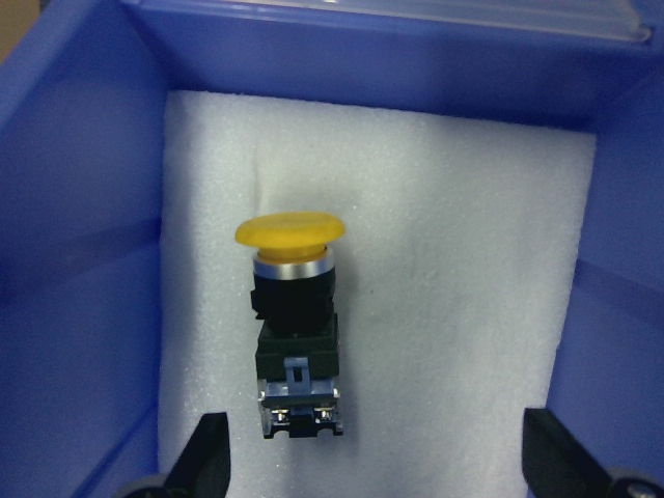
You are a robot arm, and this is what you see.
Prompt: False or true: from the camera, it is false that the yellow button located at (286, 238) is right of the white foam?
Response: true

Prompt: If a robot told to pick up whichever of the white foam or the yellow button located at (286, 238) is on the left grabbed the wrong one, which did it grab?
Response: the white foam

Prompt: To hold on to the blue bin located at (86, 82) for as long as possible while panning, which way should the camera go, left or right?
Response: left

